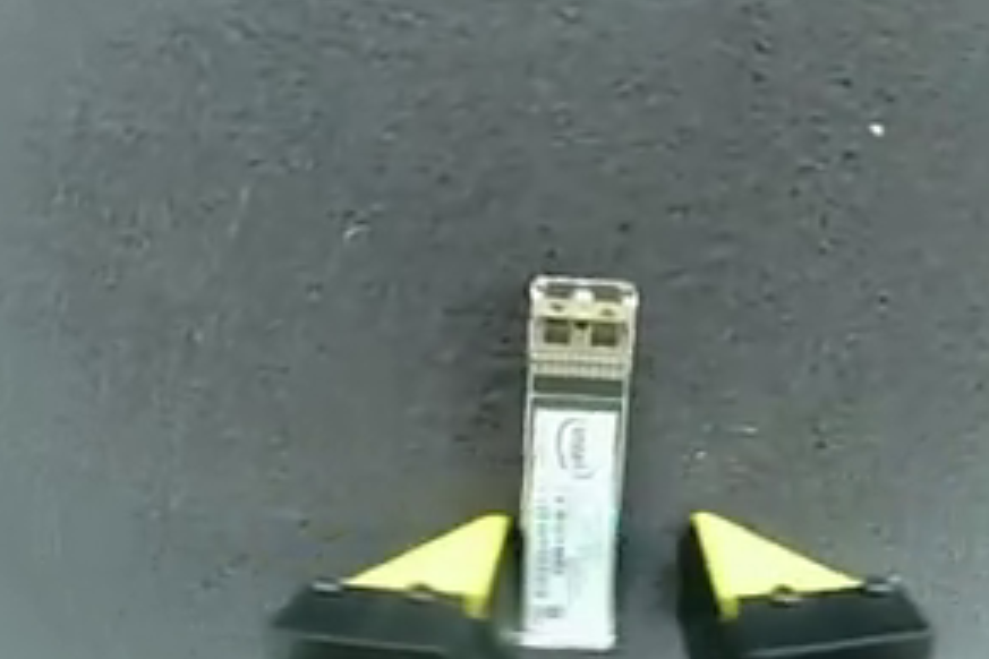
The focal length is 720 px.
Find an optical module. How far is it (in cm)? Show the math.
Location: (576, 422)
Opposite edges: (524, 462), (622, 466)
Size in pixels = √((622 - 524)² + (466 - 462)²) = 98 px
Real size ≈ 1.4 cm
Depth = focal length × real size / size in pixels = 720 × 1.4 / 98 = 10.3 cm
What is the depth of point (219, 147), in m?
0.10
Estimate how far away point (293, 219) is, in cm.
10.1
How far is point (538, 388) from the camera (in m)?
0.10
